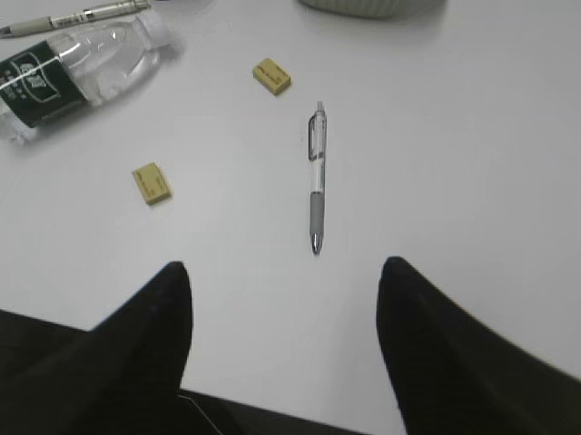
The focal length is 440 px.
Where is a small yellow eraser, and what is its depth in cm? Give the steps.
Pixel: (267, 72)
Edges: (259, 64), (285, 88)
Apparent size = sqrt((285 - 259)^2 + (88 - 64)^2) = 35 px
Actual size: about 3.4 cm
Depth = focal length * actual size / apparent size = 440 * 3.4 / 35 = 42.7 cm
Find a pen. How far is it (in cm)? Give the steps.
Pixel: (318, 122)
Edges: (314, 254), (318, 103)
Apparent size = sqrt((318 - 314)^2 + (254 - 103)^2) = 151 px
Actual size: about 14.3 cm
Depth = focal length * actual size / apparent size = 440 * 14.3 / 151 = 41.7 cm
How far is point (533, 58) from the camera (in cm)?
44.5
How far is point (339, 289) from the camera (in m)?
0.373
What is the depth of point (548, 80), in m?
0.438
